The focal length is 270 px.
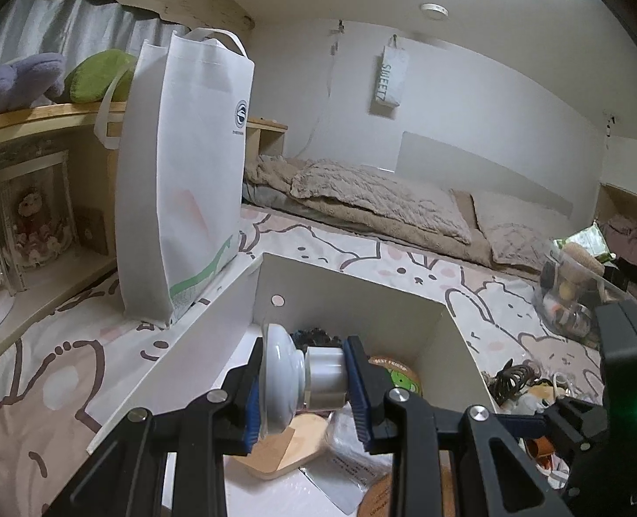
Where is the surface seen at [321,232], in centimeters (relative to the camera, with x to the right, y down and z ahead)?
(0.9, -7.5, 77.0)

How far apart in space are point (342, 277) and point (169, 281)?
224mm

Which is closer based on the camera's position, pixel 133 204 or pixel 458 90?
pixel 133 204

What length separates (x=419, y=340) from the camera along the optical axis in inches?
14.02

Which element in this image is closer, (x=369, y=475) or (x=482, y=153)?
(x=369, y=475)

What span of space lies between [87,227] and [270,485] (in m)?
0.514

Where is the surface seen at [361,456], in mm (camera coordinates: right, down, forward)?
(41, 178, 193)

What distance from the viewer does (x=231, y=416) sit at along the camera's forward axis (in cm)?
6.8

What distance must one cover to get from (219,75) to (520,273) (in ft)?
3.578

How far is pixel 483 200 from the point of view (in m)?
1.037

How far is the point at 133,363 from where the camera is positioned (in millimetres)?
241

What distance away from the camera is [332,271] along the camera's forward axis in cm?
34.6

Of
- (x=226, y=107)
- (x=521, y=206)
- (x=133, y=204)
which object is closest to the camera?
(x=133, y=204)

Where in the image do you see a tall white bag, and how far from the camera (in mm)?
(180, 174), 280 mm

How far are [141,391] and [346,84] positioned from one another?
4.478 feet

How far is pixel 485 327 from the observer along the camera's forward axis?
495 mm

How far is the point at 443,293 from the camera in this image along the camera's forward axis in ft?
1.962

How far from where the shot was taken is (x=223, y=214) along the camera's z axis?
0.390 meters
